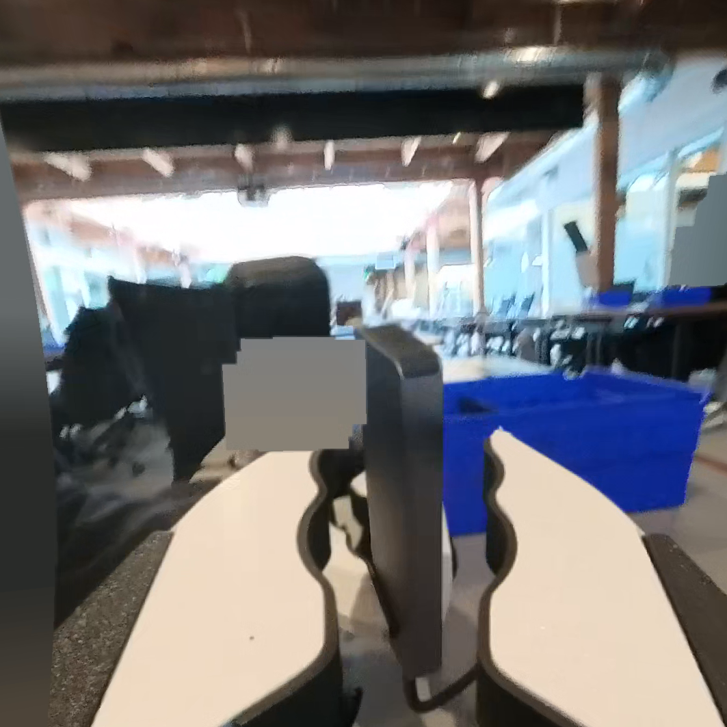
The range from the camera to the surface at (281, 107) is 5.411 metres.
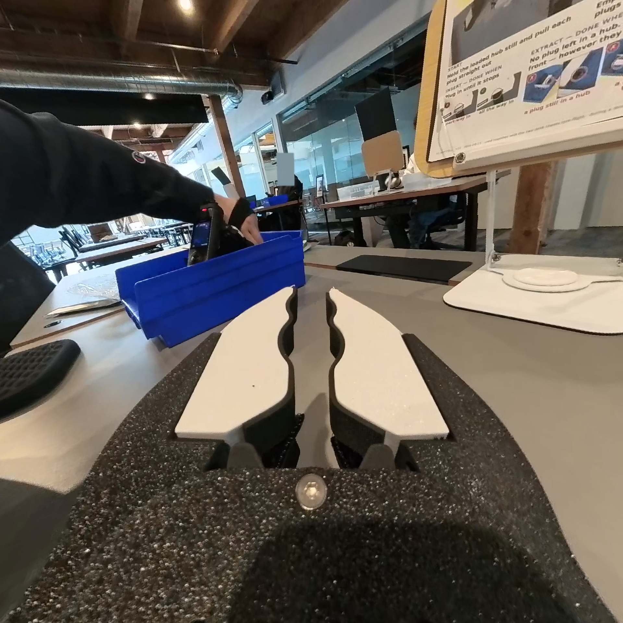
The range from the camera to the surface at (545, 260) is 0.394 metres.
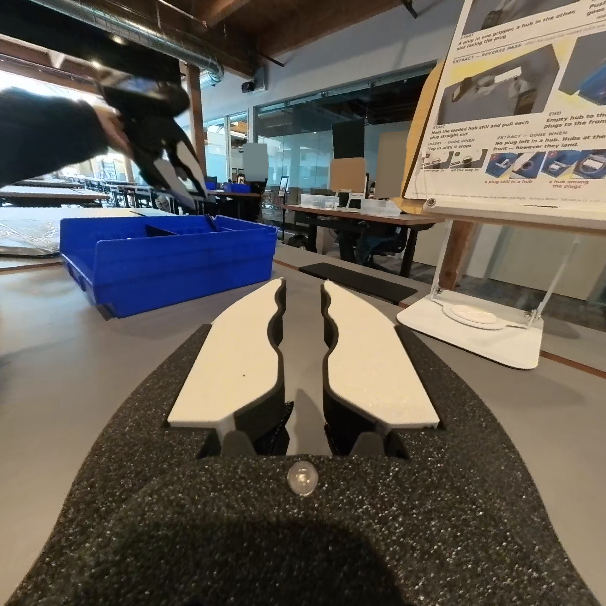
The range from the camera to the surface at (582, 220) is 0.277 metres.
